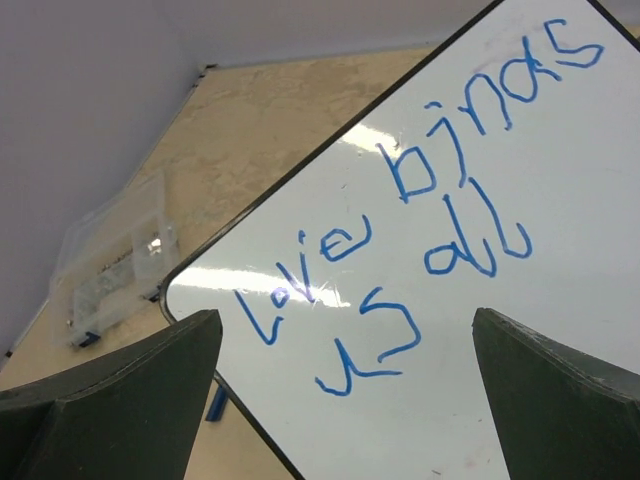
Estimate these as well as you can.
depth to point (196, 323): 120 mm
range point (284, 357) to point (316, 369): 25 mm
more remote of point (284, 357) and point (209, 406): point (209, 406)
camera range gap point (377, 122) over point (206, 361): 206 mm
